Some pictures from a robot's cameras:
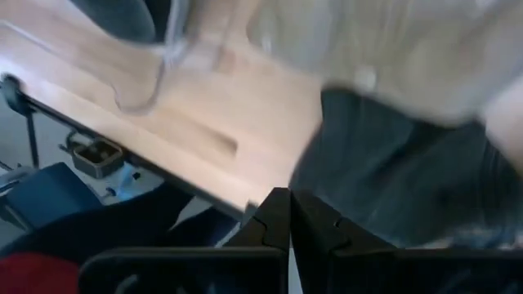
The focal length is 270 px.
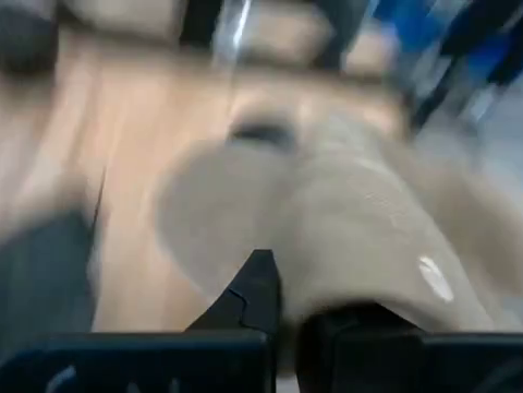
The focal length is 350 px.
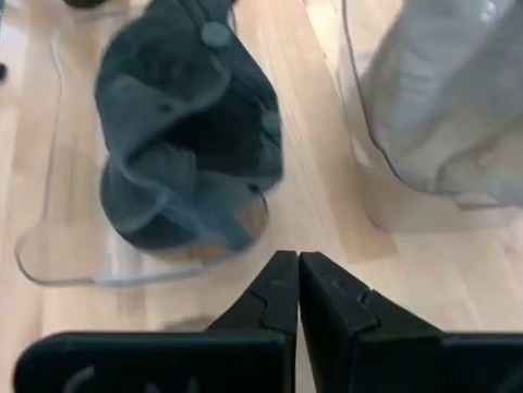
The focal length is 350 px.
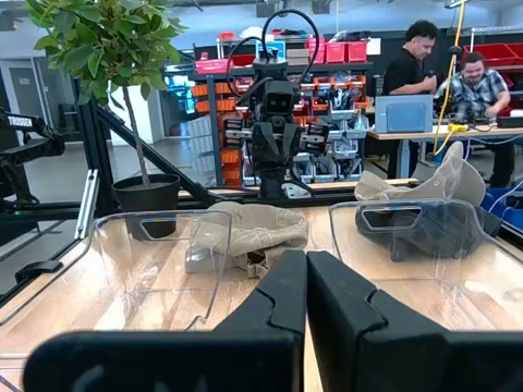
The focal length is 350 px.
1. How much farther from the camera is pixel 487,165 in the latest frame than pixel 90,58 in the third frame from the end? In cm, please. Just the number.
241.7
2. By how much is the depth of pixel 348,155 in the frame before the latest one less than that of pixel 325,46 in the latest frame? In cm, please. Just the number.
187.6
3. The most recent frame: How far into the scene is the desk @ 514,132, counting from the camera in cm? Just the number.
231.6
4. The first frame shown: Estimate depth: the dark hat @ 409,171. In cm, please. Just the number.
22.0
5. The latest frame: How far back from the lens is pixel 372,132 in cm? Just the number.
238.3
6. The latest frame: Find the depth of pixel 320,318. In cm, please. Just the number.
8.3
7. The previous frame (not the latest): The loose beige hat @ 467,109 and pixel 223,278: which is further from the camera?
pixel 223,278
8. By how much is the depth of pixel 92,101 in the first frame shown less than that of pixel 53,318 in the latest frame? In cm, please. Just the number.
6.2
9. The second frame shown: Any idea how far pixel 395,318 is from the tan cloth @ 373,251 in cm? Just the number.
2.1
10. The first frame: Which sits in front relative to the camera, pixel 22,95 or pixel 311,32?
pixel 311,32
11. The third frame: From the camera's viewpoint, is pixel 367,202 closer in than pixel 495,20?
nope
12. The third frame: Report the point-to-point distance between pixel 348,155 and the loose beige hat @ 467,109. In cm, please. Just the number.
16.3
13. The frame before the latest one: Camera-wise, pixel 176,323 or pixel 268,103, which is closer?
pixel 268,103
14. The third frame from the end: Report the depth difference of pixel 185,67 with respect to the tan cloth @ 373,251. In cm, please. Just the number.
46.8
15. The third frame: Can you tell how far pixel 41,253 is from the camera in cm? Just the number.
34.3
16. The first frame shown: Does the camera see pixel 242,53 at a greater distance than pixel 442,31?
yep
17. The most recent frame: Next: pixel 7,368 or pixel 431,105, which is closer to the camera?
pixel 7,368
